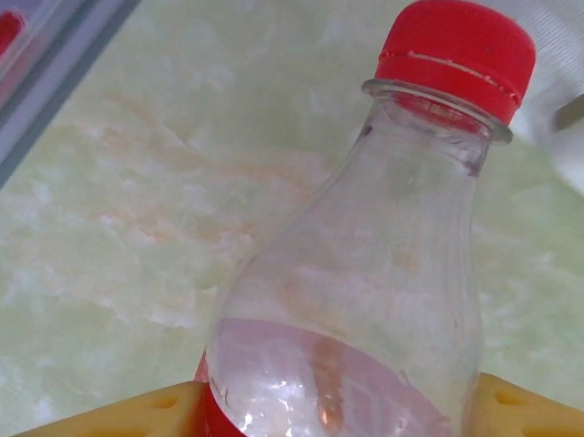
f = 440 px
If this photo were rotated 90 degrees clockwise, would the red cap at x=456, y=47 end up nearer the top or bottom? -> Bottom
In this frame rotated by 180 degrees, is the red cap at x=456, y=47 to the right or left of the red-capped bottle at x=345, y=342? -> Left
Scanning the photo from top to bottom, which of the red-capped bottle at x=345, y=342 or the red cap at x=456, y=47 would you reach first? -> The red cap
Scanning this photo from bottom to top, which of the red cap at x=456, y=47 or the red-capped bottle at x=345, y=342 do you reach last? -> The red cap
